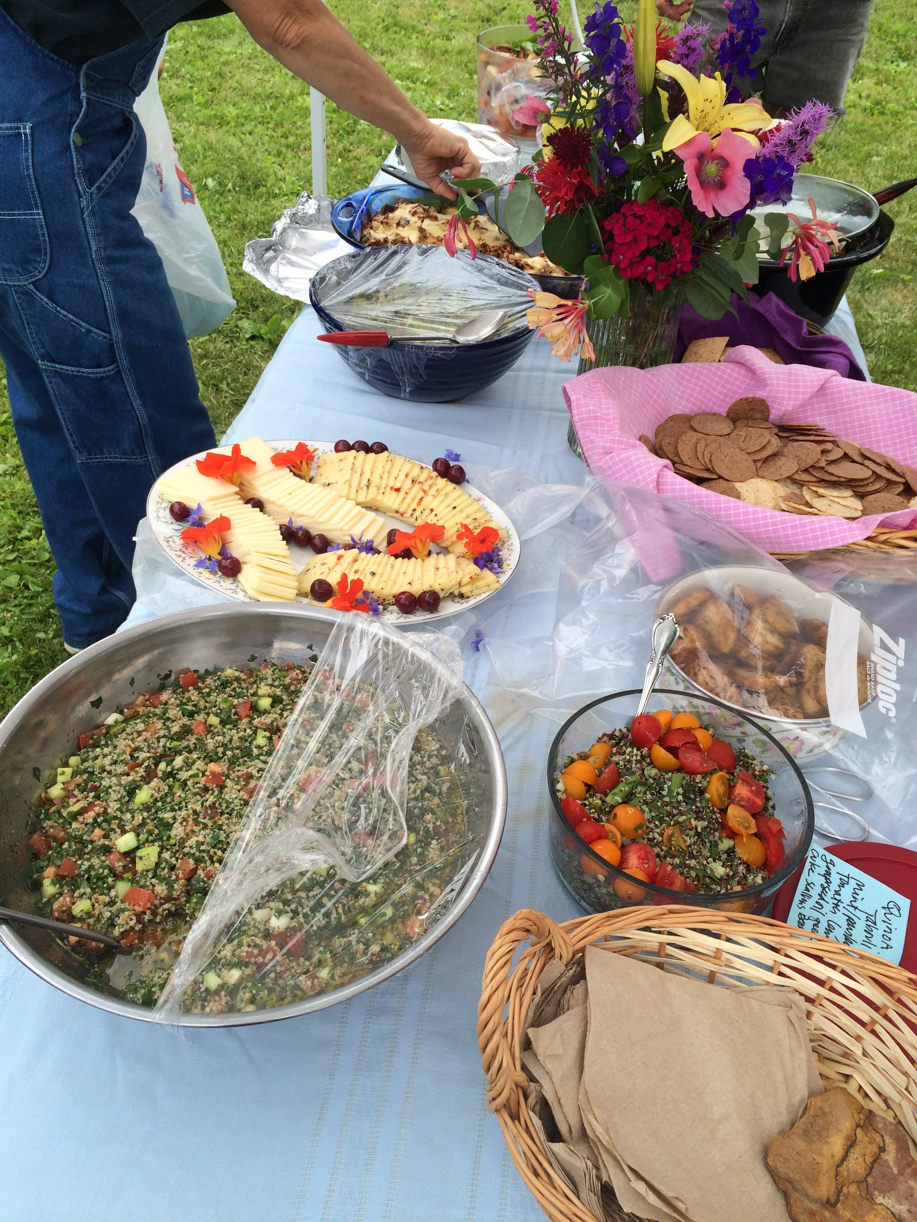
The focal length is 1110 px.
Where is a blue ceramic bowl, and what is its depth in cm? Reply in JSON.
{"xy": [422, 357], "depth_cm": 129.3}
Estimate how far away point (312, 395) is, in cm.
140.2
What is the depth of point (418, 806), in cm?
88.3
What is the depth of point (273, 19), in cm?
123.6
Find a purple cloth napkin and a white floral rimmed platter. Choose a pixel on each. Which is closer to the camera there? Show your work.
Purple cloth napkin: pixel (770, 334), depth ≈ 138.5 cm
White floral rimmed platter: pixel (305, 554), depth ≈ 115.9 cm
Compare the depths: 115.9 < 138.5
Closer: white floral rimmed platter
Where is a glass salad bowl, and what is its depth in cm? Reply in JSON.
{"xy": [726, 730], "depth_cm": 91.9}
